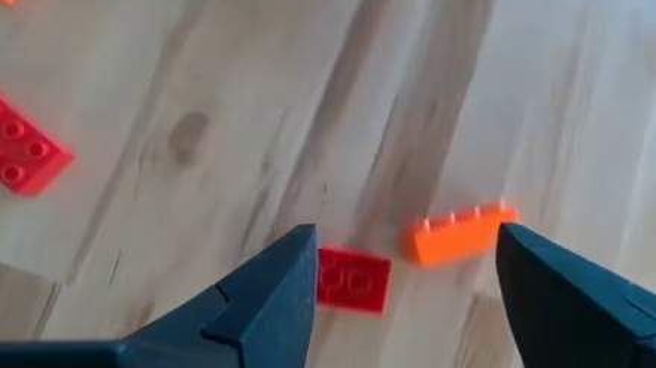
Question: What is the depth gap between the gripper fingertips and the orange block @ (459, 233), along the approach direction only?
Answer: About 6.0 inches.

Question: Lateral offset, tool tip to the orange block @ (459, 233)?
Answer: Right by 1.7 inches.

Question: Am I to the right of the small red block @ (354, 280), meaning I should slide left? True or false?
Answer: True.

Question: The small red block @ (354, 280) — how far ahead of the fingertips along the approach axis?
Answer: About 5.5 inches.

